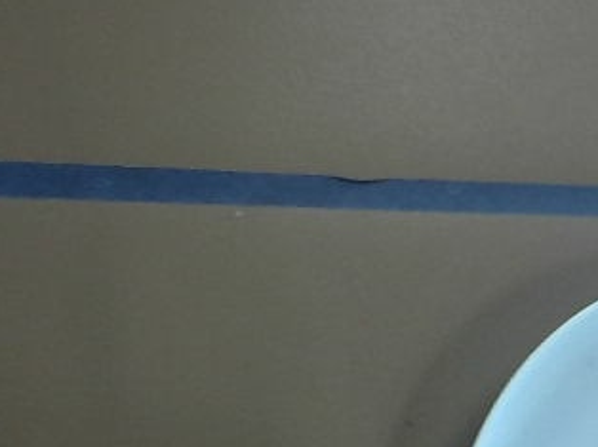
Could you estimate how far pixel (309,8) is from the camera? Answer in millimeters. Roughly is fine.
about 265 mm

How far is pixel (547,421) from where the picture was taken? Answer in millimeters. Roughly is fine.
about 230 mm

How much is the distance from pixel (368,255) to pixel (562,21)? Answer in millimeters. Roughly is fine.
about 105 mm

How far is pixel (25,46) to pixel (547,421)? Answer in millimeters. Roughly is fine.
about 172 mm

